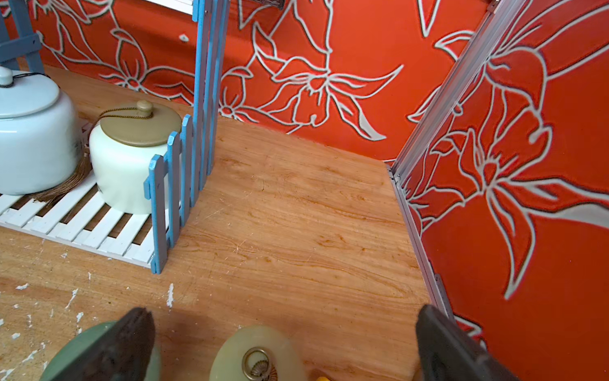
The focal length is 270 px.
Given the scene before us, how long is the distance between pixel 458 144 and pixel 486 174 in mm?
98

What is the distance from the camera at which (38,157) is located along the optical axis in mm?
305

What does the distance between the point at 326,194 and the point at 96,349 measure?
1.621 ft

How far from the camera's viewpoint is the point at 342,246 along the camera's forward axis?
0.48 metres

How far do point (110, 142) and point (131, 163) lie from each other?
34 millimetres

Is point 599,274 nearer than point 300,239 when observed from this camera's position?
Yes

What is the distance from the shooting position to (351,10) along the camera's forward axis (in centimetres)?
51.4

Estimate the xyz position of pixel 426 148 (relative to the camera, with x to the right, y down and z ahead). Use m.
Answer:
(0.285, -0.095, 0.668)

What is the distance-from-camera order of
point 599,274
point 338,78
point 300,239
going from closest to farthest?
point 599,274 → point 300,239 → point 338,78

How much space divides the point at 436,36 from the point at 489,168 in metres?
0.26

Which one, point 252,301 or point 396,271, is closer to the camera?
point 252,301

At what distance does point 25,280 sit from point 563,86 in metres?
0.71

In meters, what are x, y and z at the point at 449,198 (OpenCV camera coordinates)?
(0.281, 0.011, 0.567)

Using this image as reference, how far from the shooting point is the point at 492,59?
520mm

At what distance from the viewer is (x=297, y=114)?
658 mm

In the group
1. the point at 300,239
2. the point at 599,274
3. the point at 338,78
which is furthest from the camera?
the point at 338,78

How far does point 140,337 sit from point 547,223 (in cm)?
46.9

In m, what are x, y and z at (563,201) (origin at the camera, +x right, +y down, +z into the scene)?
(0.319, 0.010, 0.370)

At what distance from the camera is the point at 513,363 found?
1.296 ft

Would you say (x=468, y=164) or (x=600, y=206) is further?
(x=468, y=164)

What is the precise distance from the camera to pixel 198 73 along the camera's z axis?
0.952ft

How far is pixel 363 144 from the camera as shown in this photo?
2.319ft

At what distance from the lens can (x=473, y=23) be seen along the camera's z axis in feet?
1.74
